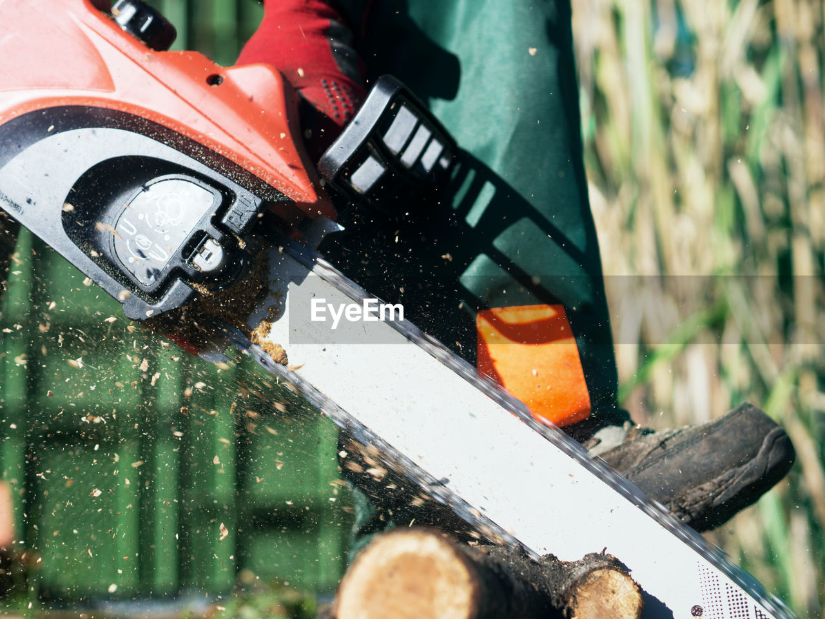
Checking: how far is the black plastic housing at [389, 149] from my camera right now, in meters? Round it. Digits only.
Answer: 0.51
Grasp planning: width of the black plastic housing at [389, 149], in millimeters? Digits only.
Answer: 90
